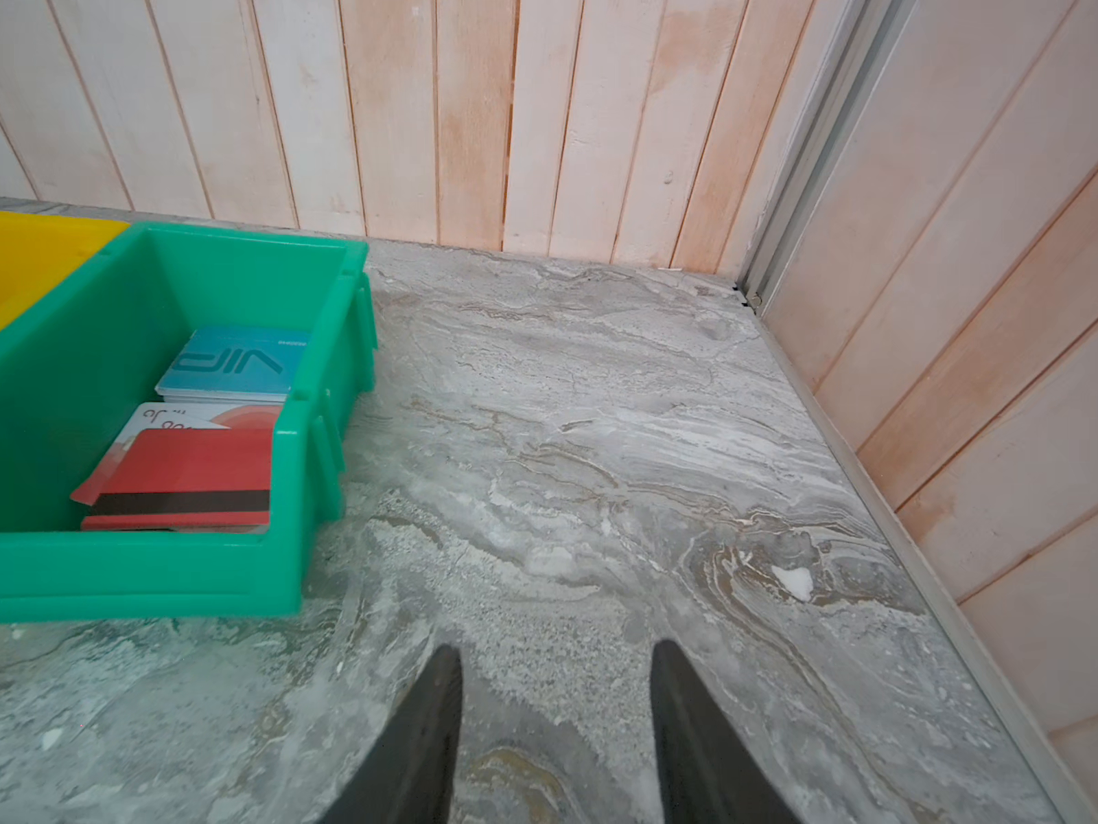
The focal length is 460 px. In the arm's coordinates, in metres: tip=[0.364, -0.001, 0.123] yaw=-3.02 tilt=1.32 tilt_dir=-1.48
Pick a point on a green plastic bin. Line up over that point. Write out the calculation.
Green plastic bin: pixel (29, 410)
Going straight down, the gripper lands at: (515, 796)
Error right in the image ≈ -0.199 m
Error up in the image ≈ 0.097 m
Image right, in the arm's axes = (cos(yaw), sin(yaw)) = (cos(-3.02), sin(-3.02)) = (-0.993, -0.121)
Image up, in the arm's axes = (-sin(yaw), cos(yaw)) = (0.121, -0.993)
Move = error right × image right + error up × image up = -0.199 × (-0.993, -0.121) + 0.097 × (0.121, -0.993) = (0.209, -0.072) m
New position = tip + move = (0.364, -0.001) + (0.209, -0.072) = (0.573, -0.073) m
Distance to move = √(0.209² + (-0.072)²) = 0.221 m
Lined up before moving (within 0.02 m)? 0.221 ≥ 0.02, so no
